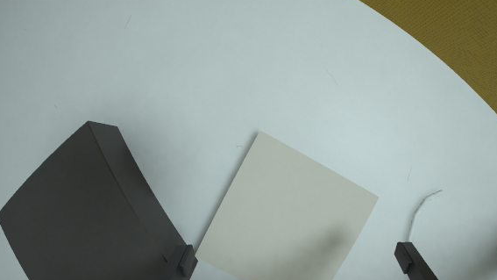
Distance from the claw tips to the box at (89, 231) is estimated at 11cm.
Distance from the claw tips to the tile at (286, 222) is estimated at 4cm.
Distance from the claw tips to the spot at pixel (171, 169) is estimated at 9cm.
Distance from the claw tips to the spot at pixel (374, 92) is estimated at 12cm.
